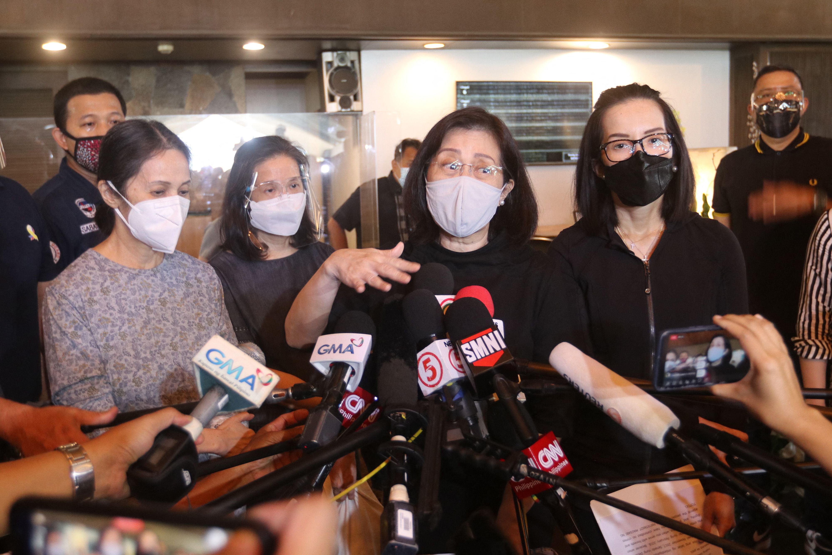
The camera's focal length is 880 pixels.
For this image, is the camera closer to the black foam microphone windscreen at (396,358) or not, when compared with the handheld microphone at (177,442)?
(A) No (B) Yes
A
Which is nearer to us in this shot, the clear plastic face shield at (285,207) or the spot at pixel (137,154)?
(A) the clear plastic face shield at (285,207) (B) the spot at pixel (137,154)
B
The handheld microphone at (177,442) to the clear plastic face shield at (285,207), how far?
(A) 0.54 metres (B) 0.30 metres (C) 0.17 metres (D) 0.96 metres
D
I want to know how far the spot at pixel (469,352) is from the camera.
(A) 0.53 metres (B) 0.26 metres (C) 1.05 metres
C
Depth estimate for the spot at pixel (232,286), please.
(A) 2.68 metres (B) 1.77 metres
B
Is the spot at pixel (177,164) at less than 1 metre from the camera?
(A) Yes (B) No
B
